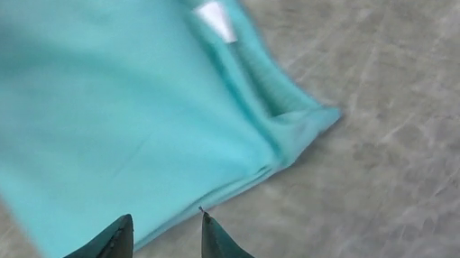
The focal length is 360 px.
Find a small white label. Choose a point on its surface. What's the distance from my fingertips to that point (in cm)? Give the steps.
Where the fingertips would meet: pixel (165, 224), depth ~ 14.9 cm
Small white label: pixel (212, 13), depth ~ 19.4 cm
Ahead = object depth - fingertip depth = 19.4 - 14.9 = 4.5 cm
Right of the fingertips ~ 2.4 cm
Down from the fingertips ~ -11.0 cm
Total distance = sqrt(ahead**2 + right**2 + down**2) = sqrt(4.5**2 + 2.4**2 + (-11.0)**2) = 12.1 cm
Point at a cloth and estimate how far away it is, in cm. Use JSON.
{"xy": [100, 96], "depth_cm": 21.6}
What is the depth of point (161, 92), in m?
0.199
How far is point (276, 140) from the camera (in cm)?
18.0
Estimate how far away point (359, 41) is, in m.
0.179
